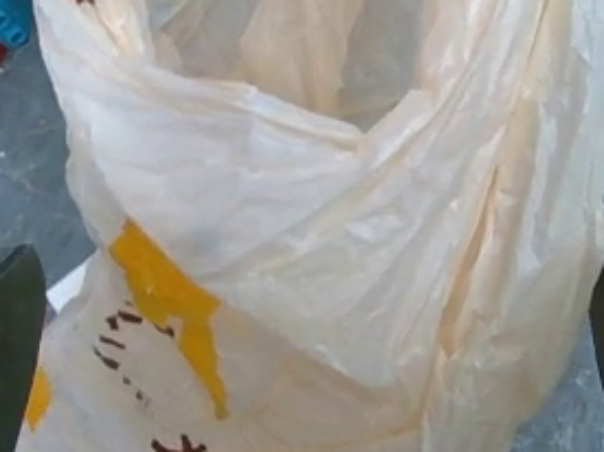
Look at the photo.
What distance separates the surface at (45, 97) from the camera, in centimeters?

around 43.2 cm

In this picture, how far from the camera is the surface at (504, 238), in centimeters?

around 13.3 cm

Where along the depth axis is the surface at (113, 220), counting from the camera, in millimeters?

around 152 mm

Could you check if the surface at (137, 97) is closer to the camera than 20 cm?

yes

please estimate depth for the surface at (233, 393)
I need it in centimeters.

around 16.3 cm

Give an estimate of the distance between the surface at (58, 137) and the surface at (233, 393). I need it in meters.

around 0.289 m

